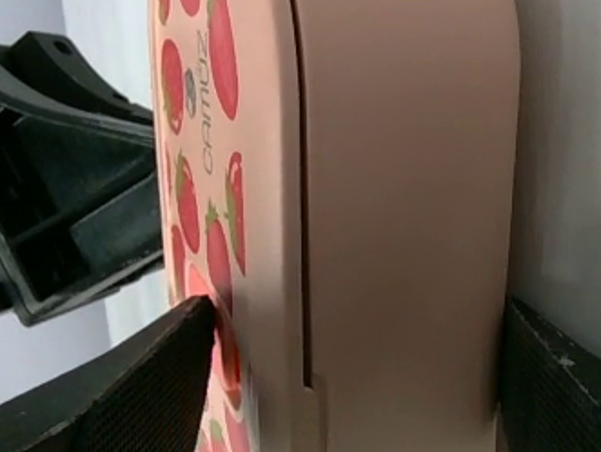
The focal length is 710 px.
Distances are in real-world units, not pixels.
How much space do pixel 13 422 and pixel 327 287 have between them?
46 millimetres

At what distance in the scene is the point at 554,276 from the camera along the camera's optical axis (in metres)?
0.13

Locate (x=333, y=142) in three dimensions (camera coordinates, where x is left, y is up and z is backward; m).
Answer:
(-0.005, 0.012, -0.103)

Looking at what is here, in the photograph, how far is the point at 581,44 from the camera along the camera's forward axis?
0.12 metres

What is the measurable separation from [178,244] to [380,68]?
8.6cm

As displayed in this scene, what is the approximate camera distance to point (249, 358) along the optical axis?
0.411 feet

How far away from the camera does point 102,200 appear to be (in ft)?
0.75

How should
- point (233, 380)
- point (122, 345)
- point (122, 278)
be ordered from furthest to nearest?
point (122, 278) → point (233, 380) → point (122, 345)

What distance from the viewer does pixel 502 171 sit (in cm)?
11.8

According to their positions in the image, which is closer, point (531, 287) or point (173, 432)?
point (173, 432)

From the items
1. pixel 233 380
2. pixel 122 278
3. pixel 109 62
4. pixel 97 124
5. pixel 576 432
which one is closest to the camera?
pixel 576 432

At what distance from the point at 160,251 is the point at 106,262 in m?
0.02

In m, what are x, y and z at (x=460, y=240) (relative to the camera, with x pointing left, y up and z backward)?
(-0.027, -0.002, -0.117)

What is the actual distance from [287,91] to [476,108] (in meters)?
0.03

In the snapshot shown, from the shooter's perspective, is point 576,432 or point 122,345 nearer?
point 576,432

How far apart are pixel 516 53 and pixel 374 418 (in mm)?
65

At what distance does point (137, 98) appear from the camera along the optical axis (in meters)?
0.46

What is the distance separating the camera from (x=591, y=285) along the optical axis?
0.12 meters

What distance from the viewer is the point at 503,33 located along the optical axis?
113 millimetres

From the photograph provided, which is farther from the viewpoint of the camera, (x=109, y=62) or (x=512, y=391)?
(x=109, y=62)

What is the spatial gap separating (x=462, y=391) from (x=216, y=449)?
0.06 metres

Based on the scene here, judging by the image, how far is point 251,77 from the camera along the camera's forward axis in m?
0.11

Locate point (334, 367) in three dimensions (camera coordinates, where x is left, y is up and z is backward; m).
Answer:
(-0.006, -0.022, -0.114)
